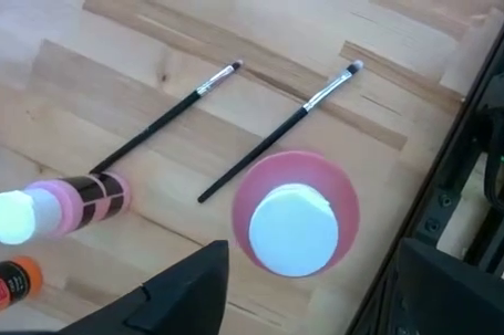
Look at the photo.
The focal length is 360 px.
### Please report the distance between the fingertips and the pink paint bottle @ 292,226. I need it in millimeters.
Distance is 13 millimeters.

